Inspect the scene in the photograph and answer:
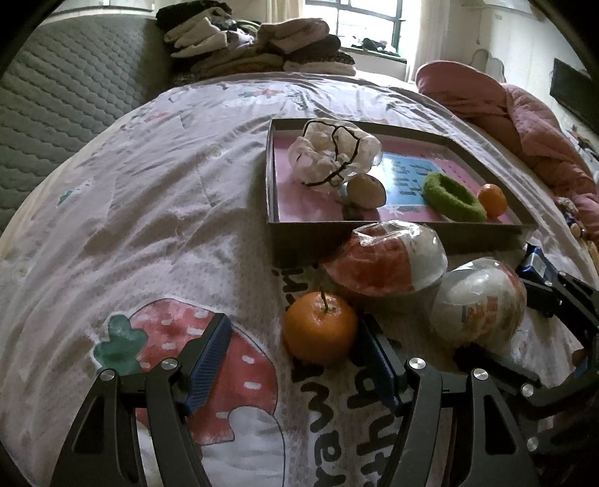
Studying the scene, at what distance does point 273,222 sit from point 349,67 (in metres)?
1.266

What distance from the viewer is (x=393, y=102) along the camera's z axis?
48.6cm

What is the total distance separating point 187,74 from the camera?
2.703 feet

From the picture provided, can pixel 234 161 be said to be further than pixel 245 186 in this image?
Yes

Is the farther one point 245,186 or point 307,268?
point 245,186

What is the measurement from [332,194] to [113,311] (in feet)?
0.626

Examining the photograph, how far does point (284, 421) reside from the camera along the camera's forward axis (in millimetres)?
92

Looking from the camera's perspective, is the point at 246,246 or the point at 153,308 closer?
the point at 153,308

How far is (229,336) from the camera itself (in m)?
0.114

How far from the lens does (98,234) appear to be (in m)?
0.163

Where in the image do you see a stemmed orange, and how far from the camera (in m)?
[320,327], 0.100 m

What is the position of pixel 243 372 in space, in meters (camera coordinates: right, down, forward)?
(-0.027, 0.059, 0.105)

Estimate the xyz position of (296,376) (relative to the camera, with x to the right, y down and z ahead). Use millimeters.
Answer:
(0, 61, 107)

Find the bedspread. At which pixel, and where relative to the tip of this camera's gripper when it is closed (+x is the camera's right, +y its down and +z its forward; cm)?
(149,210), offset (-14.2, -8.0, 5.9)

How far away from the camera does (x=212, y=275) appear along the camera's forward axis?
149 mm

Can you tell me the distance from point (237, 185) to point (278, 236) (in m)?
0.105

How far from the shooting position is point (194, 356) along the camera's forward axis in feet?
0.258

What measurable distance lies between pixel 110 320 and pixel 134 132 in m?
0.442

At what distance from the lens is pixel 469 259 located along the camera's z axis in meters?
0.160
